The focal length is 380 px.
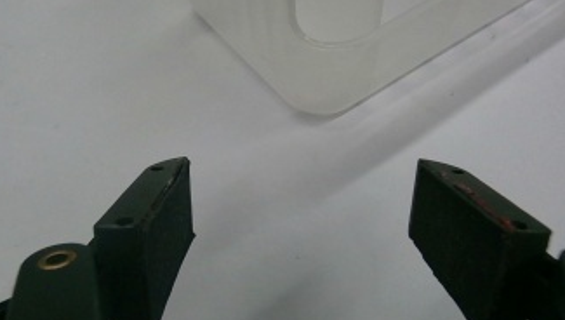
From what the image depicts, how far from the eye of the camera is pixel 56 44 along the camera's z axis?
0.213 metres

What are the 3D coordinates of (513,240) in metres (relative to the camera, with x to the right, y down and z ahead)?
(0.041, 0.014, 0.068)

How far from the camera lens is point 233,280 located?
14.0 cm

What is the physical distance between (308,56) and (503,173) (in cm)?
10.0

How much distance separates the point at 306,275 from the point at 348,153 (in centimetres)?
5.9

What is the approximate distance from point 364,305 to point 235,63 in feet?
0.447

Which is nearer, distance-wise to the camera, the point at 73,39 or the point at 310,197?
the point at 310,197

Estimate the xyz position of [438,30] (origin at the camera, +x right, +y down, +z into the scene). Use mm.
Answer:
(72, -59, 176)

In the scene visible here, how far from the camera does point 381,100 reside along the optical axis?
7.47 inches

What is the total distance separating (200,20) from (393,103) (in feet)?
0.406

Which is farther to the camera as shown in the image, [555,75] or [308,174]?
[555,75]

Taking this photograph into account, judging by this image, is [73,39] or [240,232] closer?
[240,232]

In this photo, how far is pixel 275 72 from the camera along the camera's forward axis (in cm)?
17.0

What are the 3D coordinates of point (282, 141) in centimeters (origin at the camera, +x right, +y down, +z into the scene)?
(0.0, -0.8, 17.5)

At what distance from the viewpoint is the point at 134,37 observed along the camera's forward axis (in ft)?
0.709

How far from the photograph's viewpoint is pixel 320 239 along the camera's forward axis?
0.149 meters

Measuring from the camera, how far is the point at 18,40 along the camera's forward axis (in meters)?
0.215

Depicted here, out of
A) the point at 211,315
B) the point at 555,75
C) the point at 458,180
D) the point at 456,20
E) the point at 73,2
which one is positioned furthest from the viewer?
the point at 73,2

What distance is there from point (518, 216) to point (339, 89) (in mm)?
99

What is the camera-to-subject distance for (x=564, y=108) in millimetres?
188

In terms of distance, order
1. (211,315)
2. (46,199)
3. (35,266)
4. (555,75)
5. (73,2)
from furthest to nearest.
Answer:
(73,2)
(555,75)
(46,199)
(211,315)
(35,266)

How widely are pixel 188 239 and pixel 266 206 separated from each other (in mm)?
60

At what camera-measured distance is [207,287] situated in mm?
138
